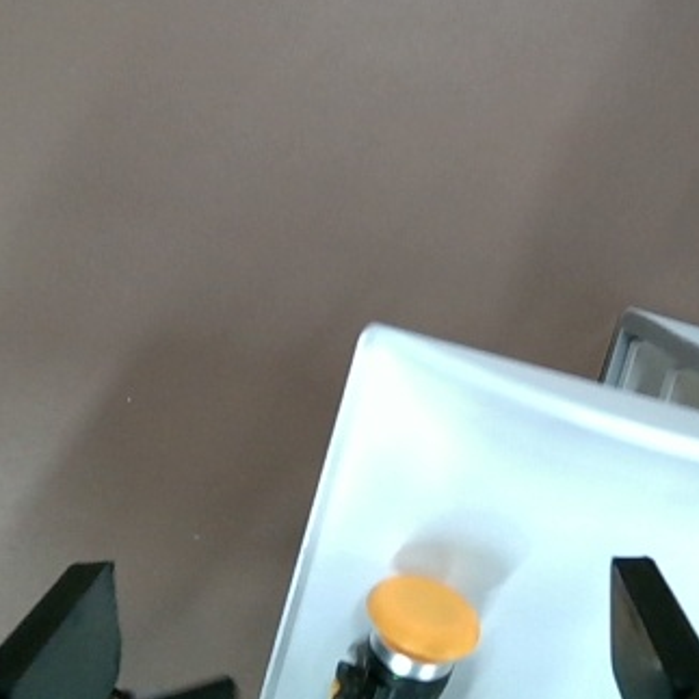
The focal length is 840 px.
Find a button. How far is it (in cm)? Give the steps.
Location: (418, 628)
Endpoints: (366, 600), (478, 638)
Apparent size = sqrt((478 - 366)^2 + (638 - 600)^2) = 118 px
Physical size: about 3.8 cm
Depth = focal length * physical size / apparent size = 840 * 3.8 / 118 = 27.1 cm
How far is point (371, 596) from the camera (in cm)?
27.1
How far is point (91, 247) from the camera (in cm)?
48.5
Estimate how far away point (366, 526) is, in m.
0.288
